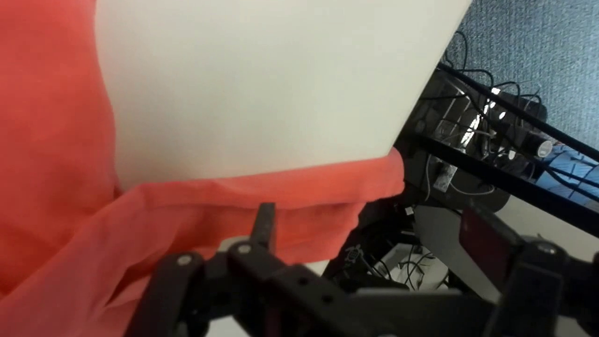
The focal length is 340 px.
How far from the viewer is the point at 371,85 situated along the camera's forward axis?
212mm

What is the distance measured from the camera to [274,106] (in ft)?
0.653

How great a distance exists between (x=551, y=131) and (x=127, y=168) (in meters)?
0.469

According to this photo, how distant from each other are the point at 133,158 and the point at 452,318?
168 mm

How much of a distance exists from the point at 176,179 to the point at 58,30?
89 millimetres

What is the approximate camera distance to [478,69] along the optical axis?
114.1 centimetres

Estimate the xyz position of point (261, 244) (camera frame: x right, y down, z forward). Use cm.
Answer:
(-1.4, 2.7, 12.3)

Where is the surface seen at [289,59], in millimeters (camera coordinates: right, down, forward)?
(-6, -61, 191)

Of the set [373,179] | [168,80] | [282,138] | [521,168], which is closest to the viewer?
[168,80]

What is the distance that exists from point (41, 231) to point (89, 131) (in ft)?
0.156

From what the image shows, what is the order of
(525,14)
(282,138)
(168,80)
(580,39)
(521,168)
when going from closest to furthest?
(168,80) < (282,138) < (521,168) < (525,14) < (580,39)

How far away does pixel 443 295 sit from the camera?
9.5 cm

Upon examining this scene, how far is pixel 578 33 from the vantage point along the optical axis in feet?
4.008

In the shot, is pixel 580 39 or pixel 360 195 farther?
pixel 580 39

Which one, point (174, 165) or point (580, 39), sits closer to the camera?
point (174, 165)

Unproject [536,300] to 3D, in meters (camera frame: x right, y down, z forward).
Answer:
(0.058, 0.032, 0.084)

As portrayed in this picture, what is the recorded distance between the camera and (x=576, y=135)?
4.725 ft

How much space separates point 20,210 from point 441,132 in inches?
25.17

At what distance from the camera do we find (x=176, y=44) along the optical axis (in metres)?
0.170

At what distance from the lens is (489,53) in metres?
1.134

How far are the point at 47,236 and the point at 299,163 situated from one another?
0.134 metres

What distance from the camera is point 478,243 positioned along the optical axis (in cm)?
14.3

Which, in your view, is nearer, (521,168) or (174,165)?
(174,165)
